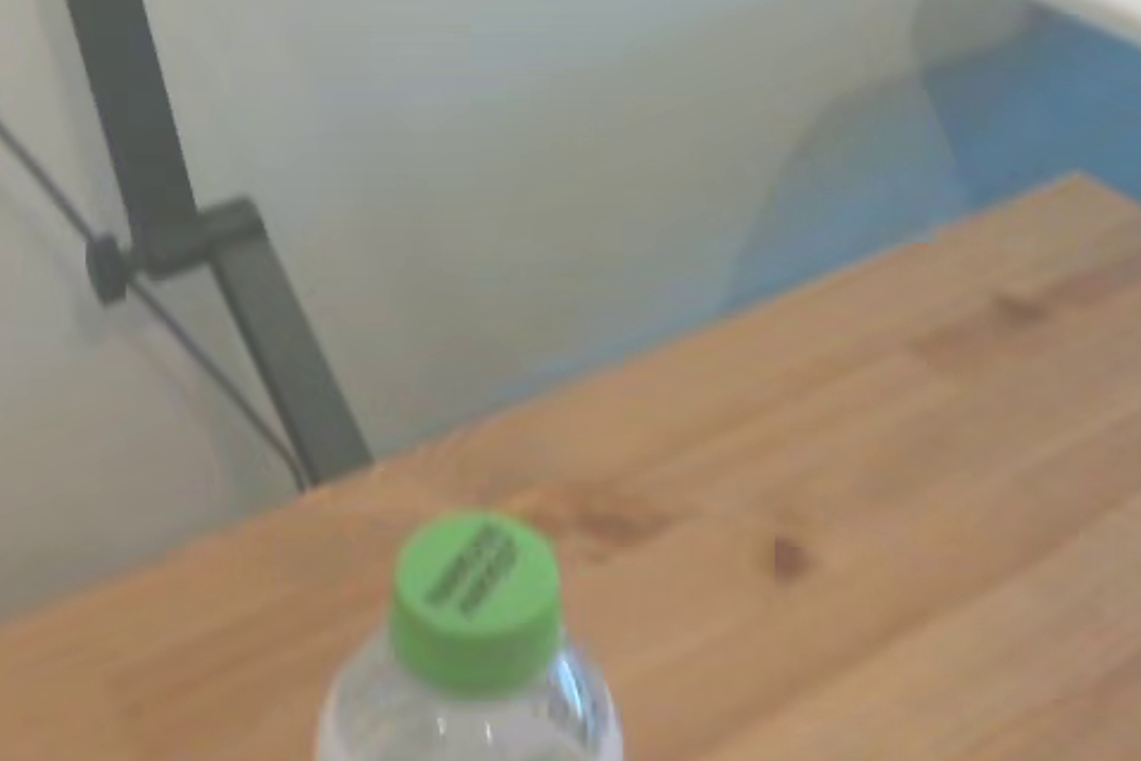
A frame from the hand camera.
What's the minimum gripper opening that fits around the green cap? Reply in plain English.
Approximately 30 mm.

